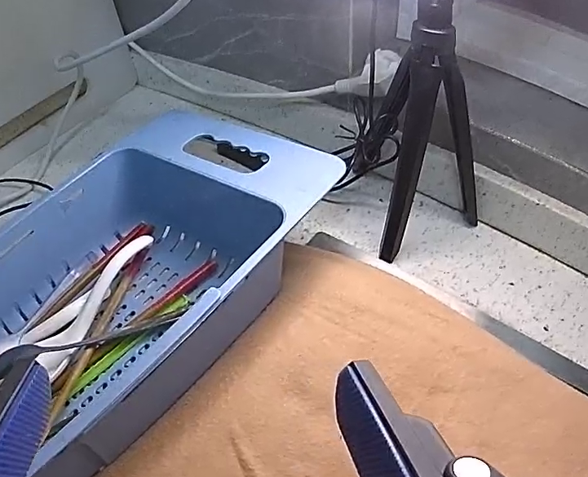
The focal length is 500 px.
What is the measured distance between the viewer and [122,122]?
0.546 m

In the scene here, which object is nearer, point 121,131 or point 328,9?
point 328,9

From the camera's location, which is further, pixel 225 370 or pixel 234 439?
pixel 225 370

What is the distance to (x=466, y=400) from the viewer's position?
0.280 m

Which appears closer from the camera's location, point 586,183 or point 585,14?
point 586,183

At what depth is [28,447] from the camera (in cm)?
8.9

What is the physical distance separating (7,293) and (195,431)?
7.41 inches

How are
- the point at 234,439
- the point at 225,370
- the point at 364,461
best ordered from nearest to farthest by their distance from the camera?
1. the point at 364,461
2. the point at 234,439
3. the point at 225,370

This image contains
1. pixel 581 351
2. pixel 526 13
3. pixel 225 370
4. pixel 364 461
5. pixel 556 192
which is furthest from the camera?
pixel 526 13

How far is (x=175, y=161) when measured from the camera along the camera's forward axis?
0.365 meters

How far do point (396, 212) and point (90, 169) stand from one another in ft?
0.791

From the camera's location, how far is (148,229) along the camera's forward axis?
1.351 ft

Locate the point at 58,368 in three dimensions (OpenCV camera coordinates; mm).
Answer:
(-155, 88, 303)

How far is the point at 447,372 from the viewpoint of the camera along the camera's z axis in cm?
29.2

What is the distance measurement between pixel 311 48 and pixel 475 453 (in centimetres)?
36.1

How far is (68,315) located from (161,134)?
0.536 feet

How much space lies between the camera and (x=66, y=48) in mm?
499

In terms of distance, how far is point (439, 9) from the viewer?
1.001 ft

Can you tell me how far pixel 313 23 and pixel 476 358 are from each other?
1.020 feet

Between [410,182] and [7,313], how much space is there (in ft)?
1.058

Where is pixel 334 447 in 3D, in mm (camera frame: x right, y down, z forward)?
(26, 114, 261)

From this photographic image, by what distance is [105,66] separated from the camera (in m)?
0.551

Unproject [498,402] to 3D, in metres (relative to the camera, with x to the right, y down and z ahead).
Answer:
(0.128, 0.097, 0.279)
